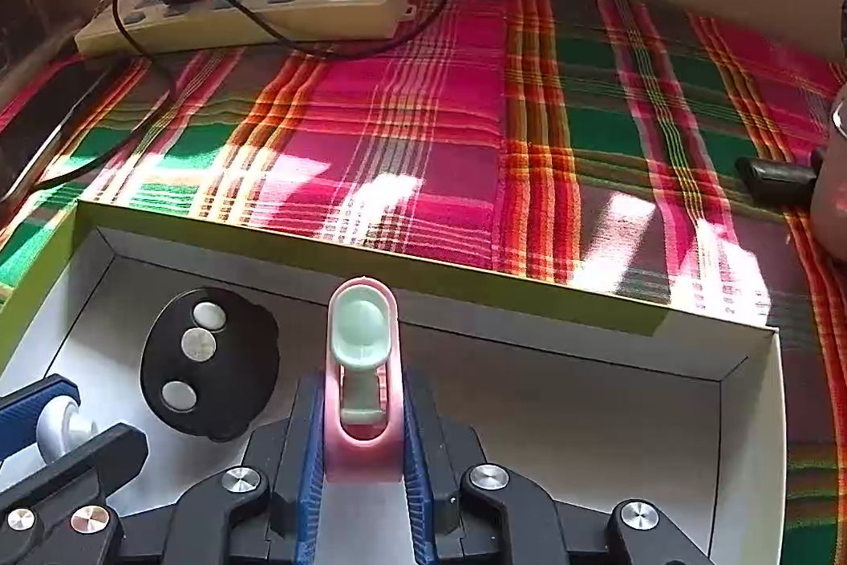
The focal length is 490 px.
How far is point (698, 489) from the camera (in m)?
0.110
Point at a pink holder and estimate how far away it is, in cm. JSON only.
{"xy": [353, 458], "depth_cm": 10.3}
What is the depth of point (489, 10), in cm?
29.4
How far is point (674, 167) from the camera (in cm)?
19.1
